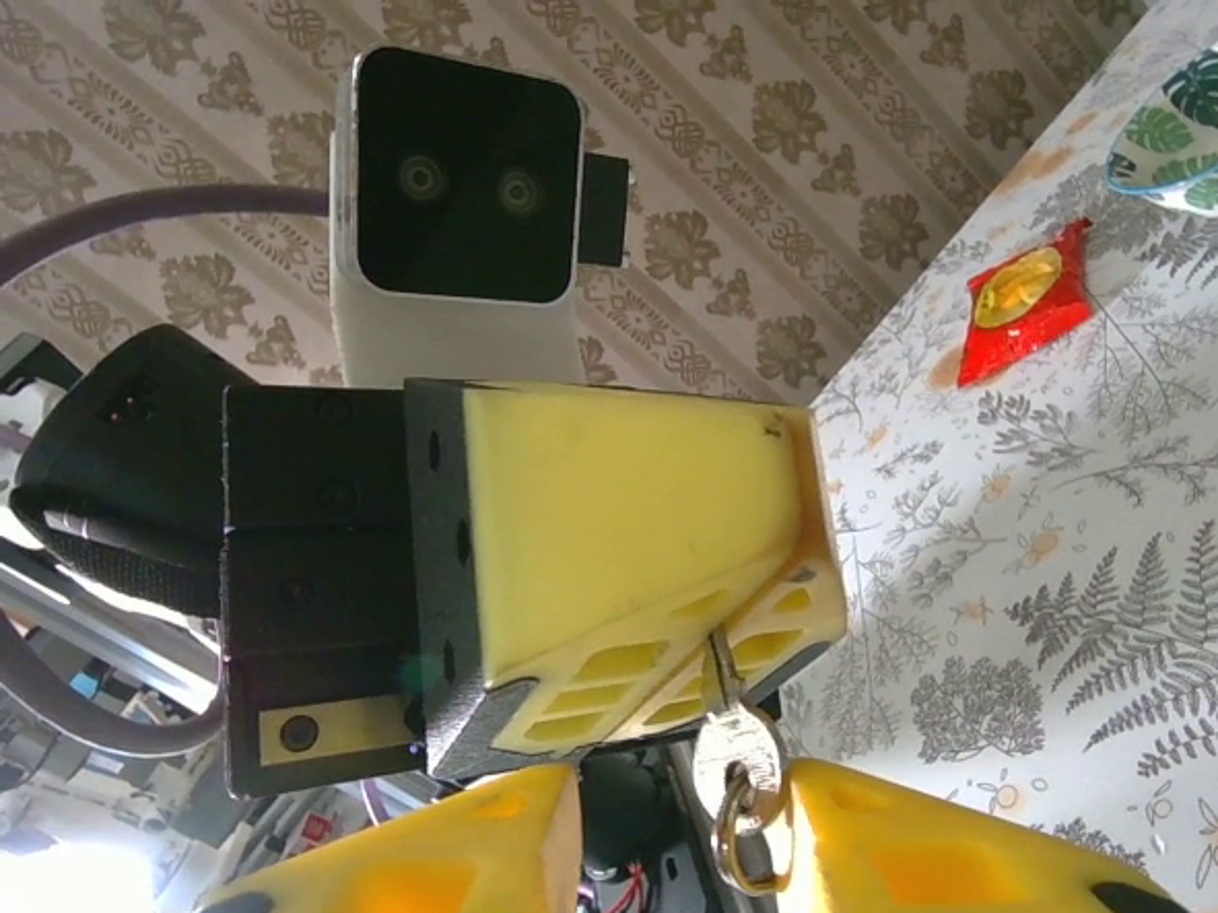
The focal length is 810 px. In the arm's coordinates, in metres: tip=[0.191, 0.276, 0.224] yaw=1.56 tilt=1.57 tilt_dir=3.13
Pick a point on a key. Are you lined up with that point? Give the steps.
Key: at (726, 753)
Spot straight below the gripper: (675, 800)
Offset right in the image ≈ 0.007 m
Offset up in the image ≈ 0.004 m
Image right, in the arm's axes = (cos(yaw), sin(yaw)) = (cos(1.56), sin(1.56)) = (0.011, 1.000)
Image up, in the arm's axes = (-sin(yaw), cos(yaw)) = (-1.000, 0.011)
Move = offset right · image right + offset up · image up = 0.007 · (0.011, 1.000) + 0.004 · (-1.000, 0.011) = (-0.004, 0.007) m
Target = tip + move = (0.191, 0.276) + (-0.004, 0.007) = (0.187, 0.283) m
Distance to move = √((-0.004)² + 0.007²) = 0.008 m
Lined up (within 0.02 m)? 0.008 < 0.02, so yes
